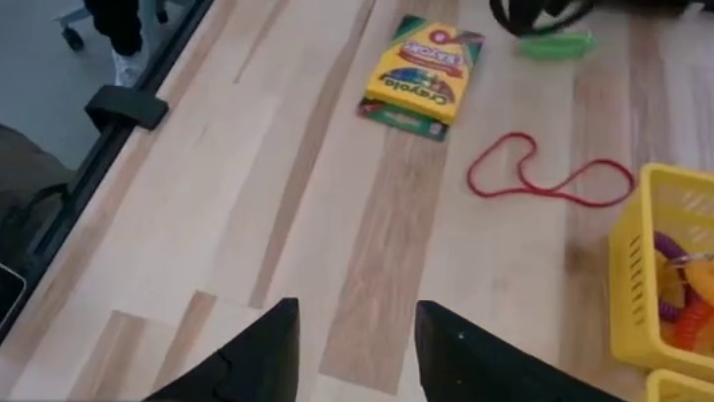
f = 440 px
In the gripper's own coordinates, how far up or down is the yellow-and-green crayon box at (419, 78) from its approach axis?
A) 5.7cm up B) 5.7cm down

A) 5.7cm up

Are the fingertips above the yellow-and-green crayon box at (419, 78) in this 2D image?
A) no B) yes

A) no

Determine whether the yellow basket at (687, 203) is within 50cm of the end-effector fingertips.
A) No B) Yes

B) Yes

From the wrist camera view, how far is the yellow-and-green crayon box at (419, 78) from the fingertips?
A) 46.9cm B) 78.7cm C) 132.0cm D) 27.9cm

D) 27.9cm

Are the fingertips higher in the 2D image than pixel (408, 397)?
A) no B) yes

B) yes

